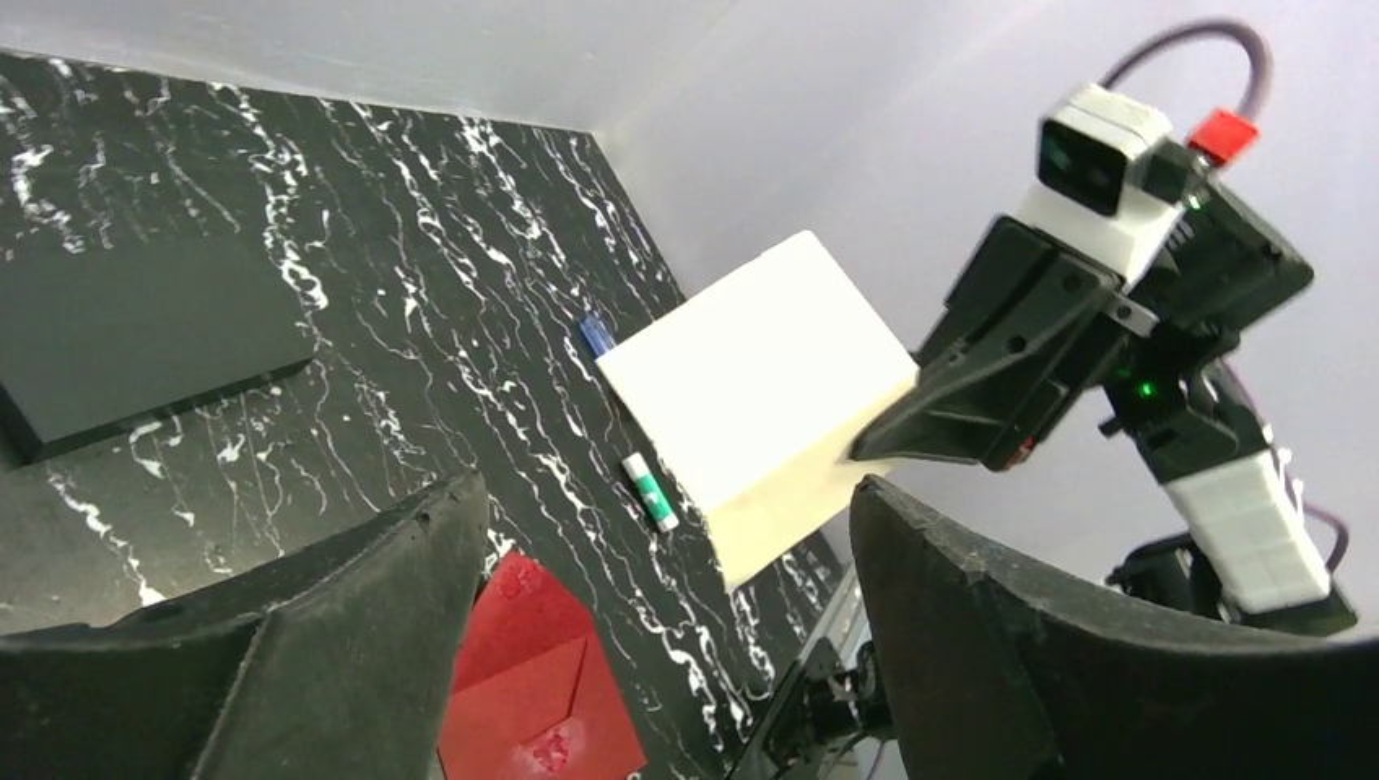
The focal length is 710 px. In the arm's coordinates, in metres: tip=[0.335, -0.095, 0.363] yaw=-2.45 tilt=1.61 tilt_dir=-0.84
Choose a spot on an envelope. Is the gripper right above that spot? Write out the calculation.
Envelope: at (539, 723)
Spot straight below the gripper: (125, 778)
Error right in the image ~ 0.230 m
Error up in the image ~ 0.080 m
Image right, in the arm's axes = (cos(yaw), sin(yaw)) = (cos(-2.45), sin(-2.45)) = (-0.770, -0.638)
Image up, in the arm's axes = (-sin(yaw), cos(yaw)) = (0.638, -0.770)
Move = error right * image right + error up * image up = 0.230 * (-0.770, -0.638) + 0.080 * (0.638, -0.770) = (-0.126, -0.208) m
Target = tip + move = (0.335, -0.095) + (-0.126, -0.208) = (0.209, -0.303) m
Length of the move = sqrt((-0.126)**2 + (-0.208)**2) = 0.243 m
Lined up (within 0.02 m)? 0.243 >= 0.02, so no
